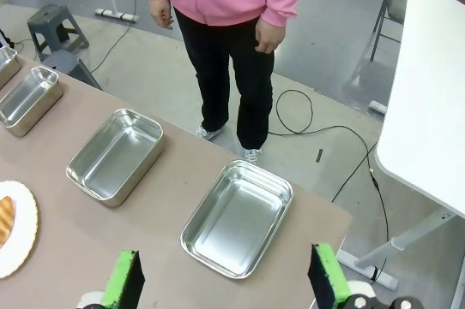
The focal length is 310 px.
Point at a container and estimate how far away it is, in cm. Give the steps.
Location: (229, 232)
Edges: (209, 265), (265, 171)
Span in pixels = sqrt((265 - 209)^2 + (265 - 171)^2) = 109 px
Actual span ≈ 18.8 cm
Depth = focal length * actual span / span in pixels = 310 * 18.8 / 109 = 53.5 cm
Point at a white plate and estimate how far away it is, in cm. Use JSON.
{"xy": [6, 261], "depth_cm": 51.2}
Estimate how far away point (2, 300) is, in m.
0.484
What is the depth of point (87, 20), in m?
2.500
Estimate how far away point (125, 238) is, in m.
0.540
